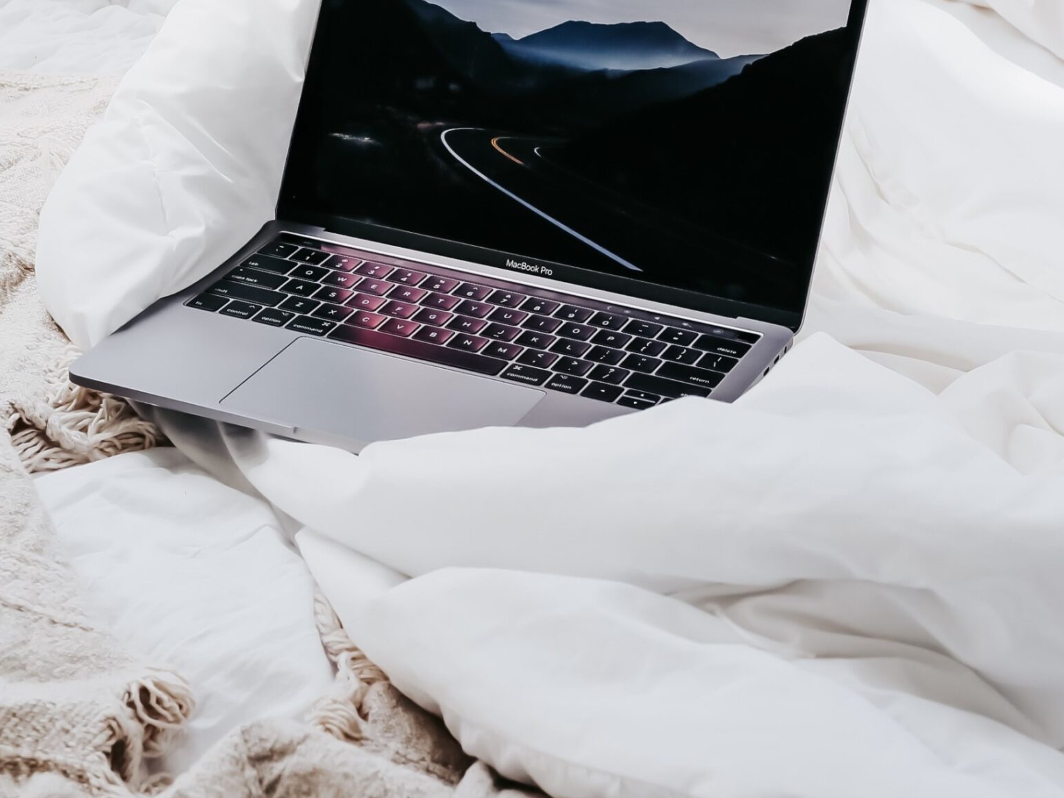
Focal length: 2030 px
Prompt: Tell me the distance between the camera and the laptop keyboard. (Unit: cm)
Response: about 102.7 cm

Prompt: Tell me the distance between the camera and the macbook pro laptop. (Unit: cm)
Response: about 107.9 cm

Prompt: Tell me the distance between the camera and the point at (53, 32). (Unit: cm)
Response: about 132.3 cm

